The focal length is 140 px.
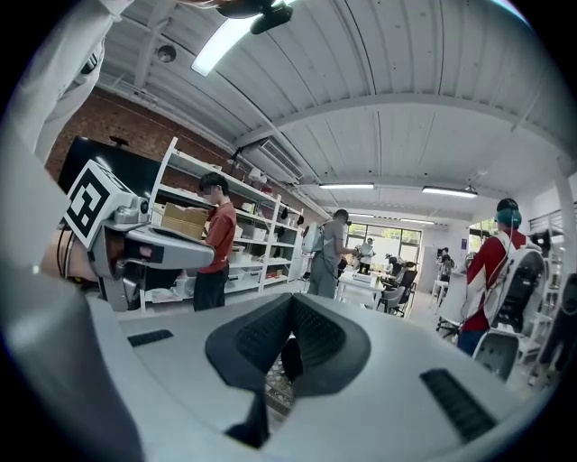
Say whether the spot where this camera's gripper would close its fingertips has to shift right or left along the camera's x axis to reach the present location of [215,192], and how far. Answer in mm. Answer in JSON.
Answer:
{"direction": "left", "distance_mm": 669}

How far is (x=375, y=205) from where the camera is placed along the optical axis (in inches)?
161.61

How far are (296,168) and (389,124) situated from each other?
1893 millimetres

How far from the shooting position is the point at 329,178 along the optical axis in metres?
3.218

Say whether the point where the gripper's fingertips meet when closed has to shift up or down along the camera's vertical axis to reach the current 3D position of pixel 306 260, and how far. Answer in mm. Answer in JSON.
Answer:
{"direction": "down", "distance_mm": 1037}

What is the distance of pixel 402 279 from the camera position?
2035 millimetres

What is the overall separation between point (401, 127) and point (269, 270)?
3565 mm

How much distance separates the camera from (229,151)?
2.151 meters

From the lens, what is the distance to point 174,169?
1.519 m

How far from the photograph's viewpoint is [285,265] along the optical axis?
3424mm

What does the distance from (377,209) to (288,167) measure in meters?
3.274

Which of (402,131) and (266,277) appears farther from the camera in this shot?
(266,277)

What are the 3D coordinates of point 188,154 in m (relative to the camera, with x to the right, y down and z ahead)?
(-1.659, -1.144, 1.682)

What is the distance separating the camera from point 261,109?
5.166ft

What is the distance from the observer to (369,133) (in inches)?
63.49

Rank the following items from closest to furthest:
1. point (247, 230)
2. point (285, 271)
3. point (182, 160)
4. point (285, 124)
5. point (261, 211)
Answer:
point (182, 160) < point (285, 124) < point (247, 230) < point (261, 211) < point (285, 271)

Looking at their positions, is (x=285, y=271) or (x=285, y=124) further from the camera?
(x=285, y=271)

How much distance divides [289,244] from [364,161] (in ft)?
8.260

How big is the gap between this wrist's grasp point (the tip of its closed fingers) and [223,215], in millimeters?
1023

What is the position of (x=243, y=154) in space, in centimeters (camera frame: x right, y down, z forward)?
(-94.4, -137.6, 232.2)

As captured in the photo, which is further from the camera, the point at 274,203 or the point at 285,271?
the point at 285,271

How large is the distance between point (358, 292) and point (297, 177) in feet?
8.378

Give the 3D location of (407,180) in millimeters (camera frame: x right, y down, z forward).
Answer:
(2339, -940, 2212)

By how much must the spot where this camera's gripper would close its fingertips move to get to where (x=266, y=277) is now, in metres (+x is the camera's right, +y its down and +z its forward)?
(-0.583, 1.067, 2.730)

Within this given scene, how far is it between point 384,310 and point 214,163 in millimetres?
3479

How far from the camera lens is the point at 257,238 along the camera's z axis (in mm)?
2307

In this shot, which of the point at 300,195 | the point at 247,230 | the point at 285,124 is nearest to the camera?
the point at 285,124
